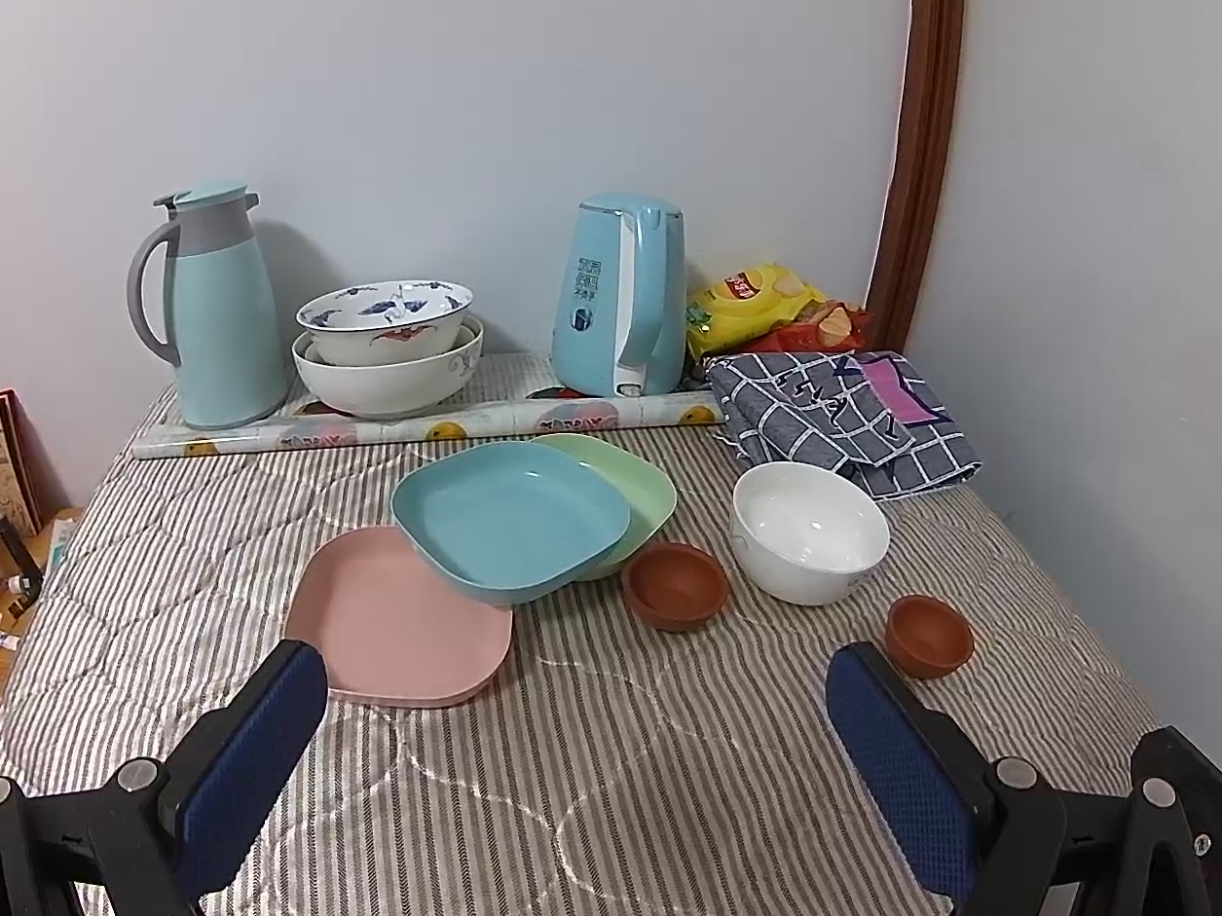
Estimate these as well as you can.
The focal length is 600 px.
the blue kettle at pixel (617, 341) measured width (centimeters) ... 13
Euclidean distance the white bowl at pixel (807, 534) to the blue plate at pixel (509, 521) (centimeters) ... 23
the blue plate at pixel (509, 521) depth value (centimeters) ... 42
